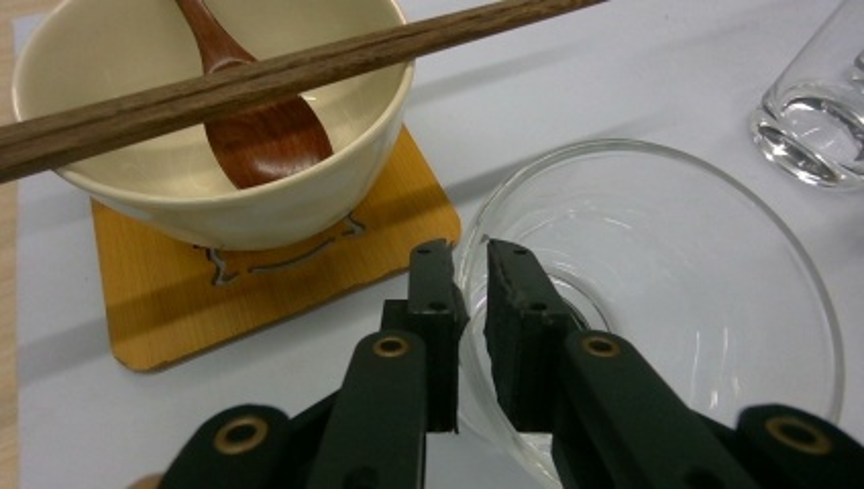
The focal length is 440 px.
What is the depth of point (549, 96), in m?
0.23
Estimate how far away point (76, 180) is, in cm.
11.3
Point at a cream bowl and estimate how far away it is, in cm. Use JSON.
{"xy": [253, 210], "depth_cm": 12.0}
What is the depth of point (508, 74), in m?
0.24
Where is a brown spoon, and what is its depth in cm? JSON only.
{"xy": [265, 137], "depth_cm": 16.7}
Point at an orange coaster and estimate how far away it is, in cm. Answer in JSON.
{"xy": [174, 296], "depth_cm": 16.9}
